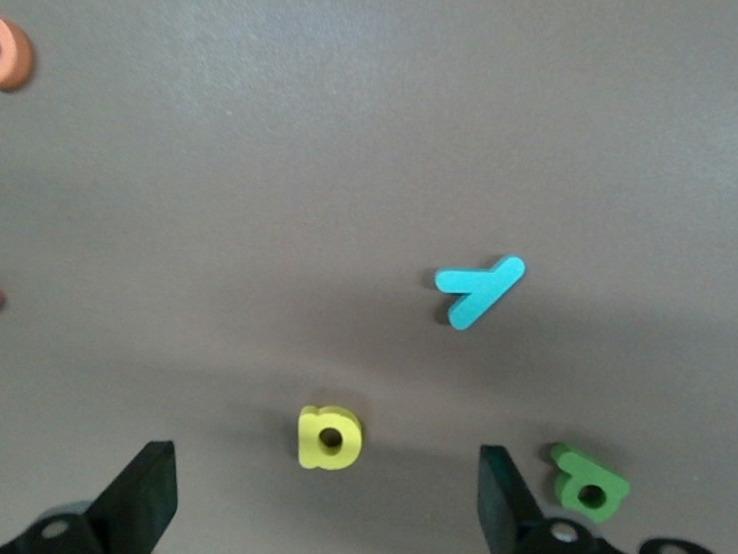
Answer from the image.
I wonder if pixel <340, 484> is further away from the camera than pixel <121, 8>. Write 1 for yes and 0 for no. 1
